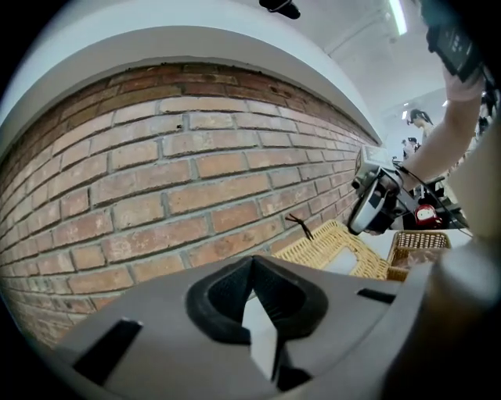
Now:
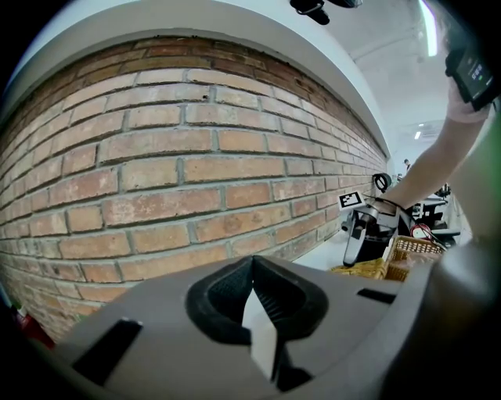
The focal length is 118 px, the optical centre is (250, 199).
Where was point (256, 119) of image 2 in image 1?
[233, 138]
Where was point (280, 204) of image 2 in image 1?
[270, 218]
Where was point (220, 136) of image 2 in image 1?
[198, 163]
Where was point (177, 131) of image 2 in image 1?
[157, 166]
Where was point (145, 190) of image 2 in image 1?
[137, 226]
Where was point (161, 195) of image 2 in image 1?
[152, 230]
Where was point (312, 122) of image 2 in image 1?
[293, 127]
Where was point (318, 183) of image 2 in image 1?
[309, 188]
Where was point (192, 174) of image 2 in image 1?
[177, 206]
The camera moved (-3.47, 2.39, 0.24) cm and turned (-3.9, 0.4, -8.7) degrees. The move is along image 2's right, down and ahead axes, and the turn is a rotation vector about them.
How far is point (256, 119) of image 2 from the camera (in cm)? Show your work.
Match in image 1: (233, 138)
Lens distortion: too large to triangulate
Depth by eye: about 25.5 cm
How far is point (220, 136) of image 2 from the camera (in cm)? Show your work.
Match in image 1: (198, 163)
Lens distortion: too large to triangulate
Depth by eye: about 22.1 cm
